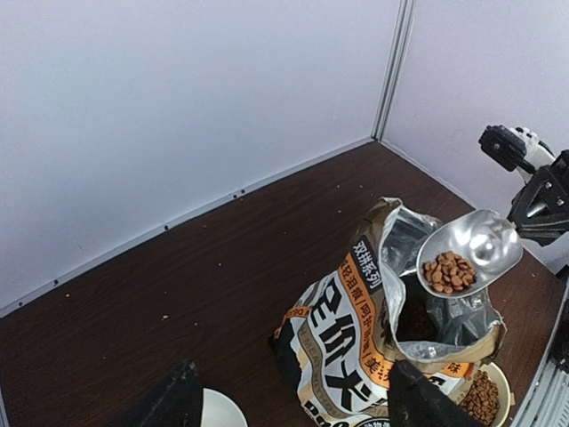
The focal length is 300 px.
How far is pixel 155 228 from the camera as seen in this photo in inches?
23.19

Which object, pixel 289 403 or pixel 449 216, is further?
pixel 449 216

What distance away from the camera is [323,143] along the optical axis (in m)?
0.79

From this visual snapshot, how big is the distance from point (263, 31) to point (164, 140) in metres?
0.27

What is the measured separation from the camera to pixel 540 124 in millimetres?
512

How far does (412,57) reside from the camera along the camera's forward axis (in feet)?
2.31

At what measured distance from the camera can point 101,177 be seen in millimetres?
448

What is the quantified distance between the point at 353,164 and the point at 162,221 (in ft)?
1.66

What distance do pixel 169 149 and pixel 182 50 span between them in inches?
7.24

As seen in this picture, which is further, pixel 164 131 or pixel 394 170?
pixel 394 170

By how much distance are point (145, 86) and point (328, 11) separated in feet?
1.33

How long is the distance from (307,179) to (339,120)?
0.20 m

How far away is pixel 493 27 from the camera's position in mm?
489

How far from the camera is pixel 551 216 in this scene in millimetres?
207

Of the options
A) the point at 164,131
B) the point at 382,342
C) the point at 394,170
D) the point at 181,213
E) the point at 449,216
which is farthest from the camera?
the point at 394,170

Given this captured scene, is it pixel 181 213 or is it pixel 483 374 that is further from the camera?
pixel 181 213

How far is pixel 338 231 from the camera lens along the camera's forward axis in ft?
2.00

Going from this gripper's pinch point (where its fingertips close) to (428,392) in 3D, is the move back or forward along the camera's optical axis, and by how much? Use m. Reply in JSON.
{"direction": "back", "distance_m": 0.026}

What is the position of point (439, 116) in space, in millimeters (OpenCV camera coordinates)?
(414, -299, 733)

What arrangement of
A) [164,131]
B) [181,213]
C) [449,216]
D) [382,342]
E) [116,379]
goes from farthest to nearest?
1. [449,216]
2. [181,213]
3. [164,131]
4. [116,379]
5. [382,342]

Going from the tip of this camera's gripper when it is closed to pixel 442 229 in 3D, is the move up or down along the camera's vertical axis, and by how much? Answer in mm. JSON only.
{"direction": "up", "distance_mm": 48}

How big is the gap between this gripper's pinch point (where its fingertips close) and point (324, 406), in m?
0.18

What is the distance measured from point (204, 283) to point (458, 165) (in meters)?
0.72

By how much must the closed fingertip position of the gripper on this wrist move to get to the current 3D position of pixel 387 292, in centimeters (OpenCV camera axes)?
(5.9, -0.9, 8.6)

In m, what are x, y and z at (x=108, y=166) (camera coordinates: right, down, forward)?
(-0.318, -0.097, 0.446)

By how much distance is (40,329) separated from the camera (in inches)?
15.24

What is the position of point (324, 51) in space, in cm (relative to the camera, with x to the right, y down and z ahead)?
(7.4, -38.5, 59.3)
